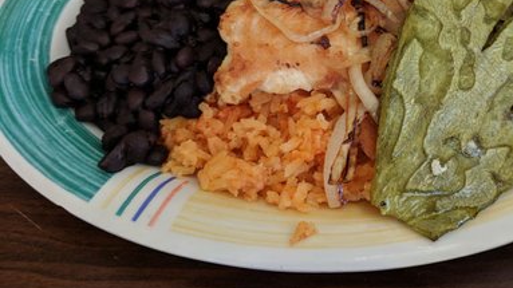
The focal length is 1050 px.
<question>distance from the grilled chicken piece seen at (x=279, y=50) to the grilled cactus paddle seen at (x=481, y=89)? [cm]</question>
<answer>around 9.3 centimeters</answer>
